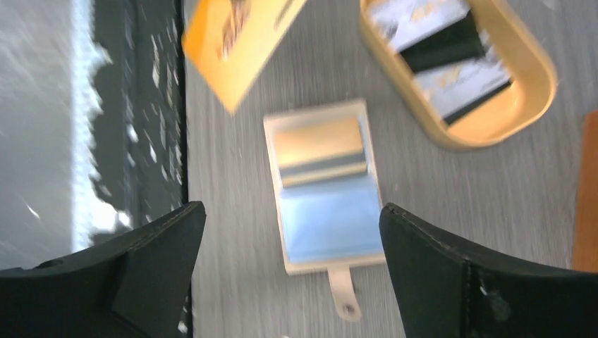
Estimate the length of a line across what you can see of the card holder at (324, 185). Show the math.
True size ≈ 21.1 cm
Opposite edges: (314, 107), (345, 319)
Apparent size = √((345 - 314)² + (319 - 107)²) = 214 px
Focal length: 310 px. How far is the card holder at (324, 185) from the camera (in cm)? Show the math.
Depth = focal length × true size / apparent size = 310 × 21.1 / 214 = 30.6 cm
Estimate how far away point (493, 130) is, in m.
0.28
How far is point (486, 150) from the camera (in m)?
0.29
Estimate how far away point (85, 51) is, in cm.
34.9
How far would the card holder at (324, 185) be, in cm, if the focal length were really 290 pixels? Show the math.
Depth = focal length × true size / apparent size = 290 × 21.1 / 214 = 28.6 cm
